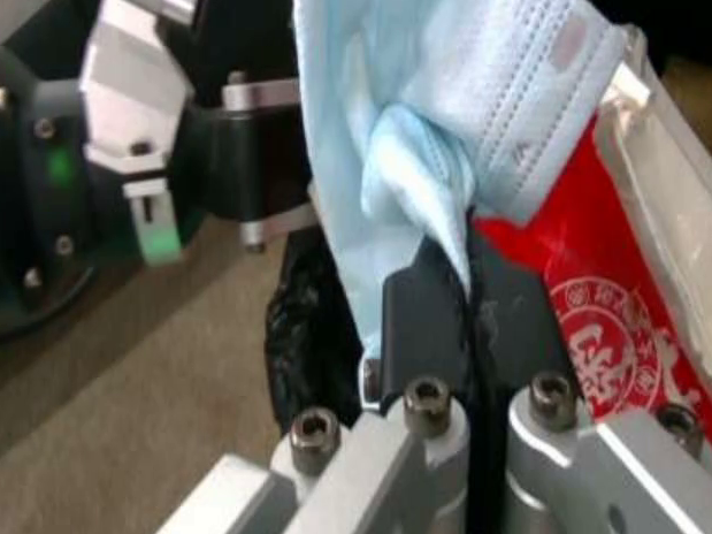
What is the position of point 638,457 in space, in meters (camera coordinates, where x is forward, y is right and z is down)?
(0.070, 0.037, 0.019)

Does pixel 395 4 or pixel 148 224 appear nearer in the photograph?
pixel 395 4

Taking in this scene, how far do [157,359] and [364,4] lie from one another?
2.533 ft

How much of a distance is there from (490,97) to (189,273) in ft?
2.564

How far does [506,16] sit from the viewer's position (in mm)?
109

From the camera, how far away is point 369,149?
12.5 centimetres

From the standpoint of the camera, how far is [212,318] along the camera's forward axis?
2.594ft

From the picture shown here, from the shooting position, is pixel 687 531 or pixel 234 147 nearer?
pixel 687 531

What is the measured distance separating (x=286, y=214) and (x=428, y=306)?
93 millimetres

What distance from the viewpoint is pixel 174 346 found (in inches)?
31.92

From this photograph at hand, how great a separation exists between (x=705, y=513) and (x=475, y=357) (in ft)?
0.151

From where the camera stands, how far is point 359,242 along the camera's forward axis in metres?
0.134

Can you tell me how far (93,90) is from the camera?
184 mm

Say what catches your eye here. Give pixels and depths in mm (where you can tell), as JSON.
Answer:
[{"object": "red wrapper", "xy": [597, 327]}, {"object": "light blue face mask", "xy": [426, 52], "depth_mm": 118}]

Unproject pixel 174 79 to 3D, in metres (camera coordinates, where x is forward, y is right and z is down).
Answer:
(0.192, -0.060, -0.047)

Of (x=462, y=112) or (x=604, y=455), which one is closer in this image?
(x=604, y=455)

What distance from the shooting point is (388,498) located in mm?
72

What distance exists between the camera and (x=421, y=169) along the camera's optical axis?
0.385 feet
